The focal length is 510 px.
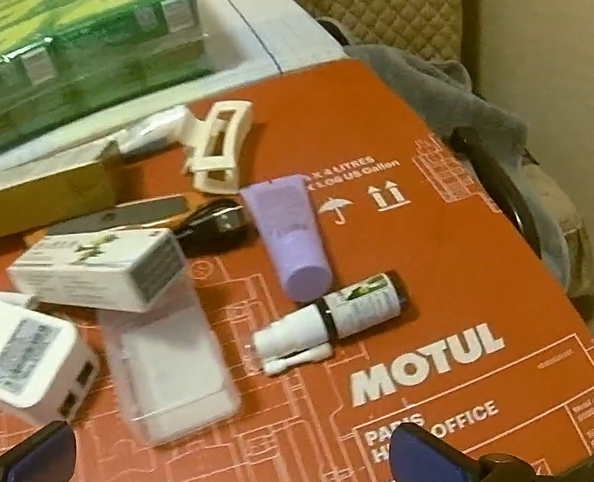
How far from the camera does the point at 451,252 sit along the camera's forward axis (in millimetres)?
315

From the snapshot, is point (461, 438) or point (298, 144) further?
point (298, 144)

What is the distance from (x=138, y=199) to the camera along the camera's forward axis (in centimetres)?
38.0

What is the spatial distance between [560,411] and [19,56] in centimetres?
48.6

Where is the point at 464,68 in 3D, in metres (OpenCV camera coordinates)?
(0.334, -0.345, 0.958)

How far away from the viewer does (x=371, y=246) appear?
325mm

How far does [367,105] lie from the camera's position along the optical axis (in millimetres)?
430

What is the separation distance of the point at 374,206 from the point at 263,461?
0.600 ft

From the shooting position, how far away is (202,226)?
318mm

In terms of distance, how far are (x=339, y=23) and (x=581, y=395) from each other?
0.772 m

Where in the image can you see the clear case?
[175,379]

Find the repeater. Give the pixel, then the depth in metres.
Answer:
(19,358), 0.251 metres

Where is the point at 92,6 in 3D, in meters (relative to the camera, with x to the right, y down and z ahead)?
(-0.184, -0.228, 0.431)

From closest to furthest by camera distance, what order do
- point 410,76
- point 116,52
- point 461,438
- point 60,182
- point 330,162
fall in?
1. point 461,438
2. point 60,182
3. point 330,162
4. point 116,52
5. point 410,76

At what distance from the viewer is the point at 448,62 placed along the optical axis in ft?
3.123

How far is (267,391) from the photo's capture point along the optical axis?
10.39 inches

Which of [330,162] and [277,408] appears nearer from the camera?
[277,408]

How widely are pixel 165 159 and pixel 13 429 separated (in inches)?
9.41

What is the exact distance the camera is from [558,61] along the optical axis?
79.5 centimetres
